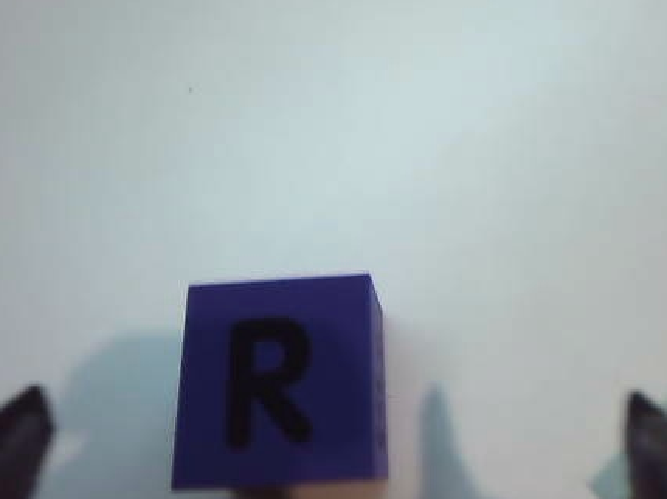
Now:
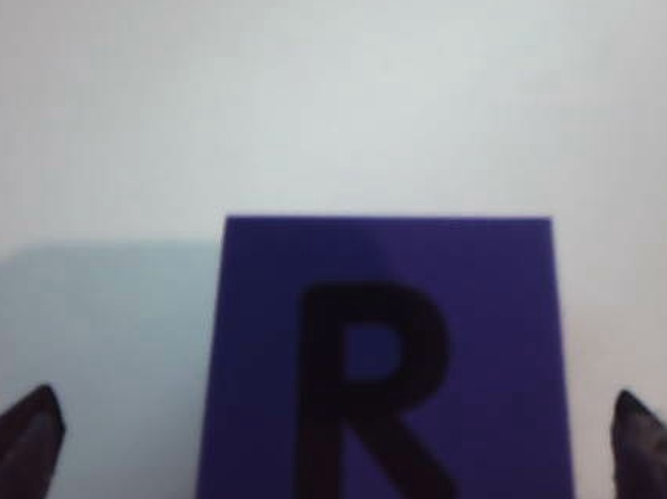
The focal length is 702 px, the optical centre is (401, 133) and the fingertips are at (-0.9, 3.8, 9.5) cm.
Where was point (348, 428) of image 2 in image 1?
[255, 401]
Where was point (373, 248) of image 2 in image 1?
[269, 298]
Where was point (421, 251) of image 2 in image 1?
[296, 298]
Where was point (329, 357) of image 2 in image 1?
[247, 359]
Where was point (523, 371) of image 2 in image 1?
[352, 360]
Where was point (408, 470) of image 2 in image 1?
[289, 415]
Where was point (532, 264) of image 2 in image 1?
[357, 299]
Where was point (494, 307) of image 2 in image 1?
[336, 326]
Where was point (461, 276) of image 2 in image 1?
[318, 310]
